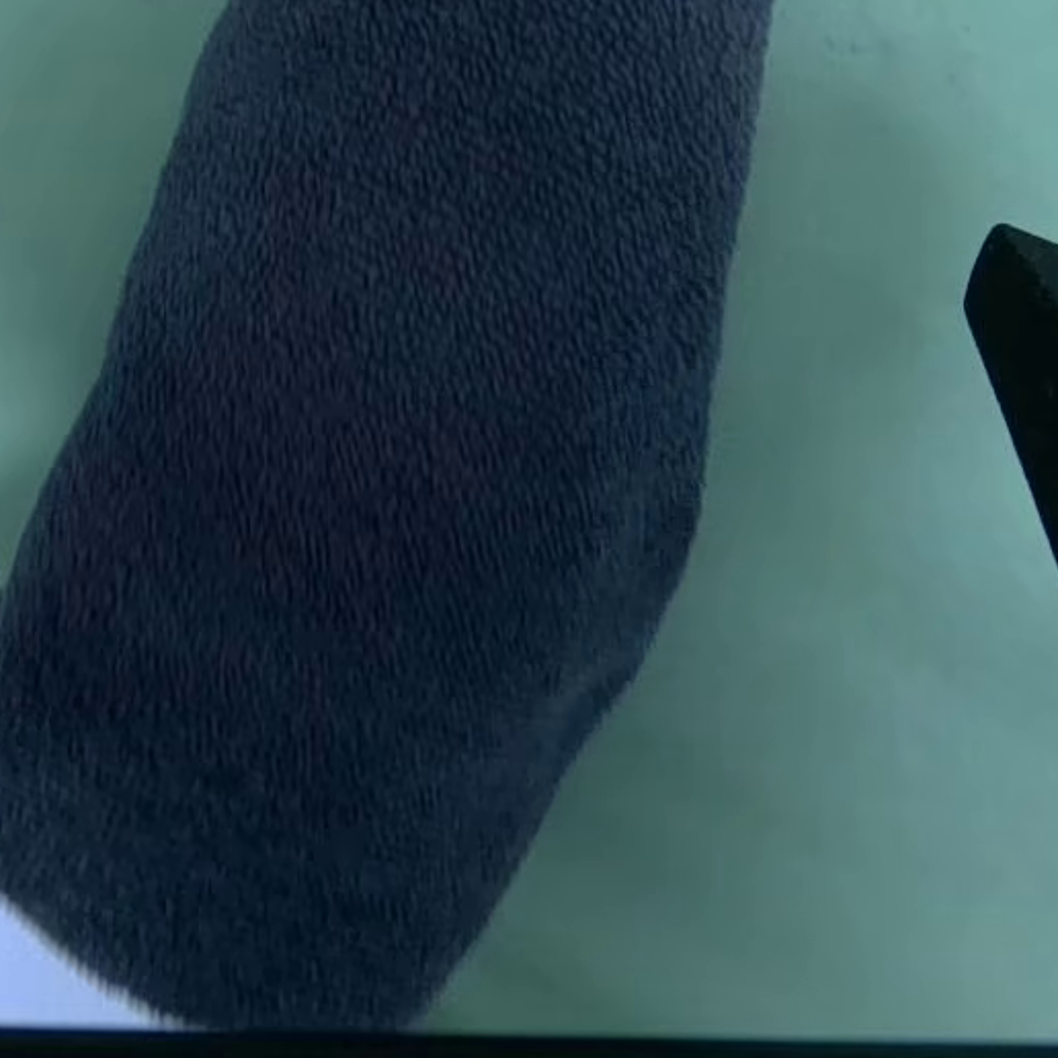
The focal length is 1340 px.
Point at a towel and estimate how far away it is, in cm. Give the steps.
Pixel: (413, 402)
Edges: (125, 282), (690, 550)
Span in pixels = sqrt((690 - 125)^2 + (550 - 282)^2) = 625 px
True span: about 6.4 cm
Depth = focal length * true span / span in pixels = 1340 * 6.4 / 625 = 13.7 cm
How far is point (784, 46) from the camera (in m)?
0.172
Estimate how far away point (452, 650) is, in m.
0.127
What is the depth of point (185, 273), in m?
0.132
